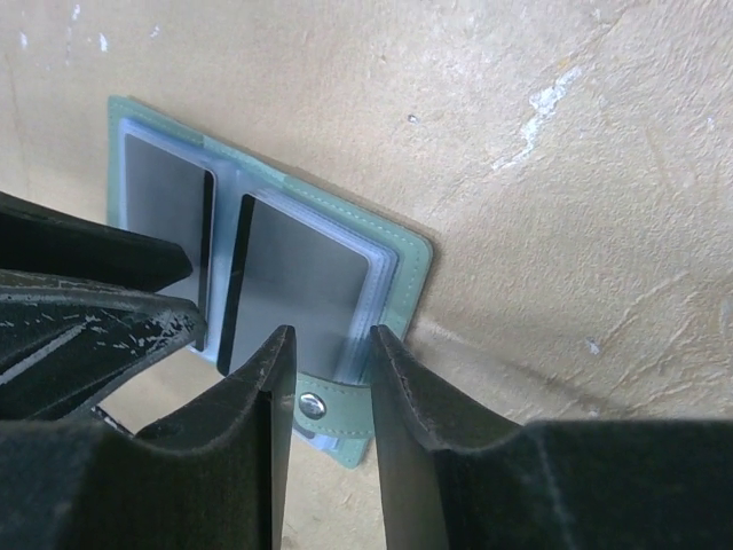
Of the two, the surface at x=625, y=232 and the surface at x=73, y=275, which is closest to the camera?
=> the surface at x=625, y=232
Of the two, the surface at x=255, y=442 and the surface at x=110, y=250, which is closest to the camera?
=> the surface at x=255, y=442
Of the two, the surface at x=565, y=143 and the surface at x=266, y=59, which is closest to the camera?
=> the surface at x=565, y=143
Measure the straight-line distance from the surface at x=255, y=442 to the surface at x=266, y=59.
=> 13.2cm
